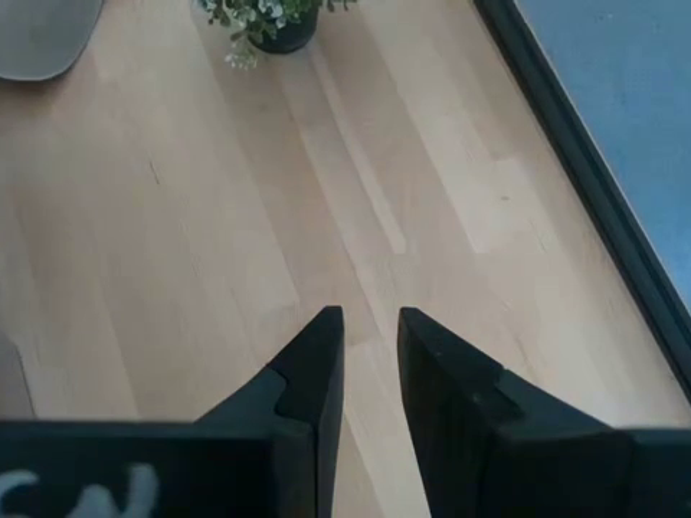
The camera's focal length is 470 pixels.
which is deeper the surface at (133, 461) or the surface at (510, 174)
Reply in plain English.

Between the surface at (133, 461) and the surface at (510, 174), the one lying at greater depth is the surface at (510, 174).

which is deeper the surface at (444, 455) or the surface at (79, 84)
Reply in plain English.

Between the surface at (444, 455) and the surface at (79, 84), the one lying at greater depth is the surface at (79, 84).

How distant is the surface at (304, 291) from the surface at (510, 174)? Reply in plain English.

The surface at (510, 174) and the surface at (304, 291) are 0.194 m apart.

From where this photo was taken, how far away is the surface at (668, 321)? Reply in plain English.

Relative to the camera, the surface at (668, 321) sits at a depth of 0.361 m.

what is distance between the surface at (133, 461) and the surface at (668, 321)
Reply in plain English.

The estimated distance from the surface at (668, 321) to the surface at (133, 461) is 0.417 m.

